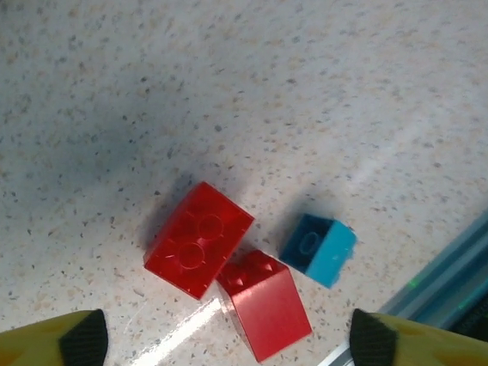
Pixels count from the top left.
Q1. With x increasing toward the image's left edge, which of the small blue brick located at 320,249 or the square red brick located at 199,240 has the smaller x?
A1. The small blue brick.

Q2. To widen the gap between the square red brick located at 199,240 and the small blue brick located at 320,249 by moving only the square red brick located at 199,240, should it be shoved left or right in the image?
A2. Left.

